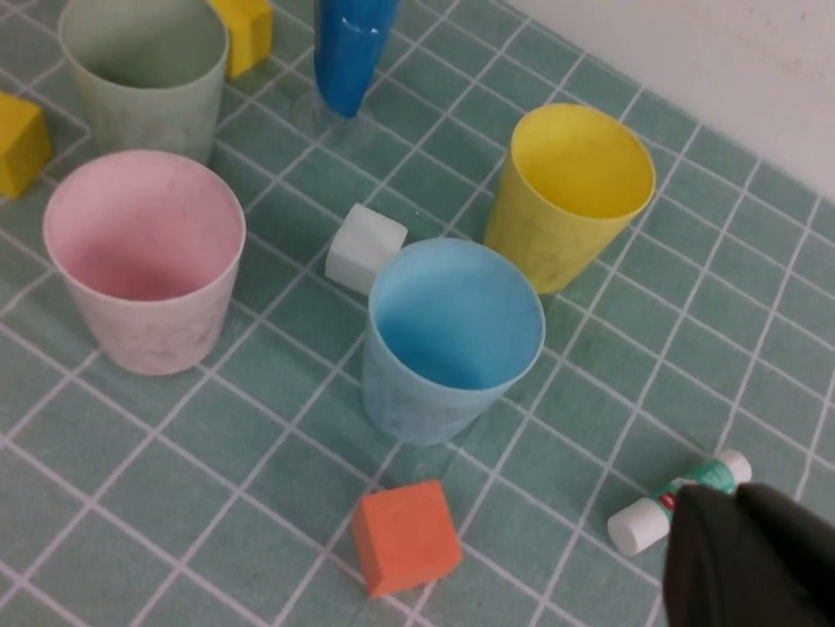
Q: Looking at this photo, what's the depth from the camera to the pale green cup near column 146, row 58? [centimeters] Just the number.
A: 44.7
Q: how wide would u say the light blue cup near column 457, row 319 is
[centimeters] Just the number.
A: 7.7
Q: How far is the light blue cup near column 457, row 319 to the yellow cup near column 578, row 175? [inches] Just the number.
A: 4.9
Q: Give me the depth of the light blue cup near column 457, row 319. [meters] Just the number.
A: 0.409
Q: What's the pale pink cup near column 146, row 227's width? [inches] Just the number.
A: 3.1
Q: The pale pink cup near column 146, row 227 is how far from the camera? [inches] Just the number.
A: 14.8
